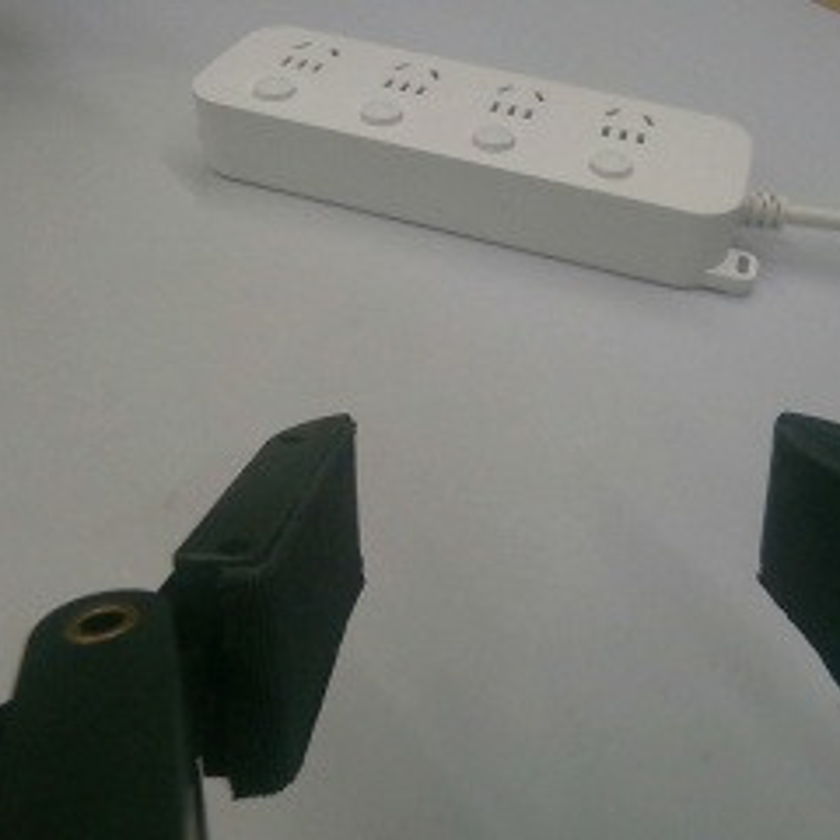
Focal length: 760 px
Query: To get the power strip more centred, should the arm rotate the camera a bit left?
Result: no
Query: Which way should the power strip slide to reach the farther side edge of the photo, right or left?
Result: left
